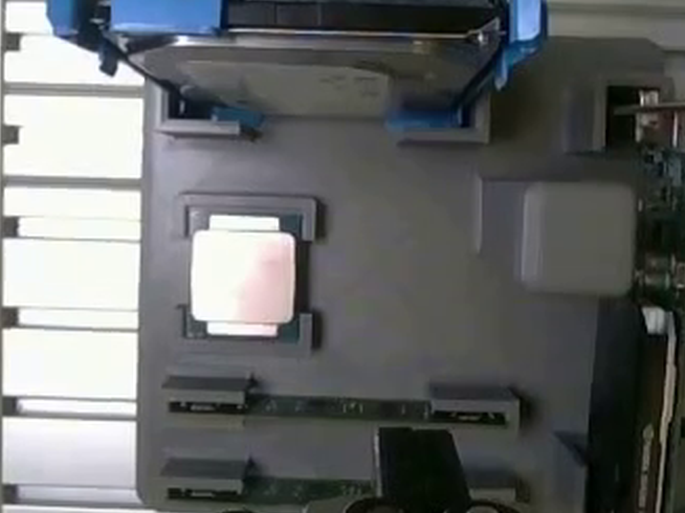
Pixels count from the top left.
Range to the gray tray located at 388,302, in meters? 0.348 m
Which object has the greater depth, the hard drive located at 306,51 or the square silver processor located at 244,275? The square silver processor
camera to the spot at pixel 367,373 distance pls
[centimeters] 35.1 cm
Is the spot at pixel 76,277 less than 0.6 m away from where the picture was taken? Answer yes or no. Yes
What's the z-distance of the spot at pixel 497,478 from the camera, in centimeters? 34.9 cm
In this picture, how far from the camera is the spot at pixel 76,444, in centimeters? 36.6 cm
